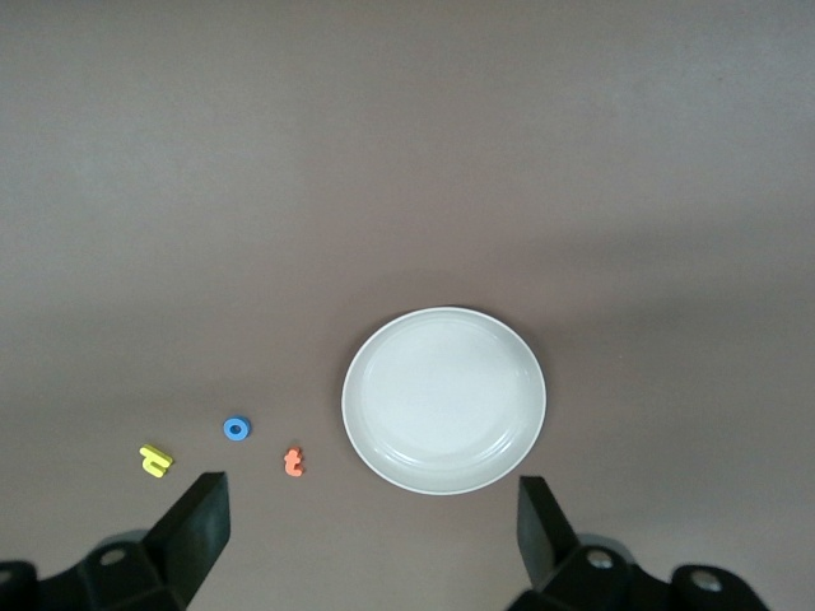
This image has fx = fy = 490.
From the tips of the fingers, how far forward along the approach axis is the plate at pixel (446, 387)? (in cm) approximately 32.7 cm
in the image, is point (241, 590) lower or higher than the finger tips lower
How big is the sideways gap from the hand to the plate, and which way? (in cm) right: 5.0 cm
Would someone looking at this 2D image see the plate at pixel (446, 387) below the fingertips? no
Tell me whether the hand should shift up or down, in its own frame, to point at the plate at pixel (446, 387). down
